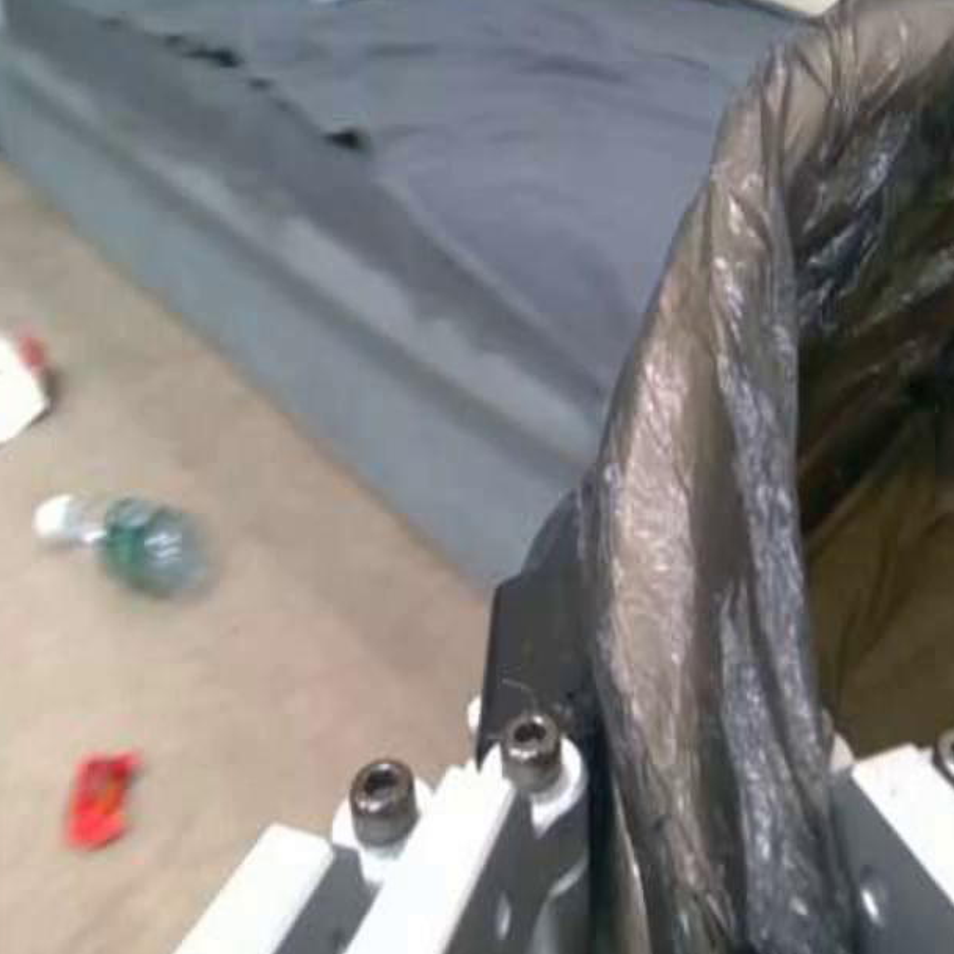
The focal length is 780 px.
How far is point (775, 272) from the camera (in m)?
0.125
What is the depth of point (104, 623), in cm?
68.6
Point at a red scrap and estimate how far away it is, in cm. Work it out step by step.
Location: (99, 791)
Opposite edges: (69, 793), (128, 805)
Size in the image = √((128 - 69)² + (805 - 793)²) = 60 px
True size ≈ 4.3 cm
Distance = focal length · true size / size in the image = 780 · 4.3 / 60 = 55.9 cm
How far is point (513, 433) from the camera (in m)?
0.608
